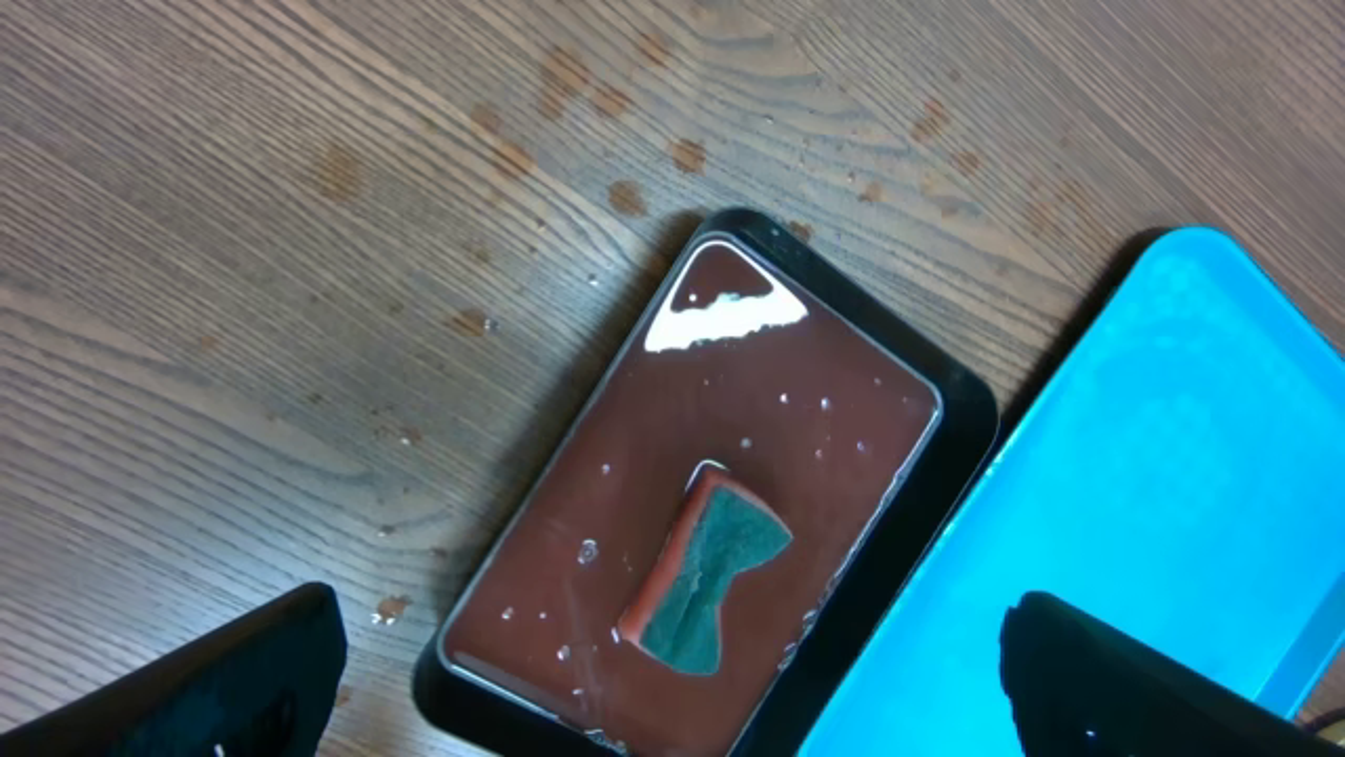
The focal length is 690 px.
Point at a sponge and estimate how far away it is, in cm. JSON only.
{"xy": [726, 537], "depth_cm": 34.7}
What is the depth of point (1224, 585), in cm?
44.0
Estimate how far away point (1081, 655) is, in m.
0.078
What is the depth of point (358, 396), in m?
0.311
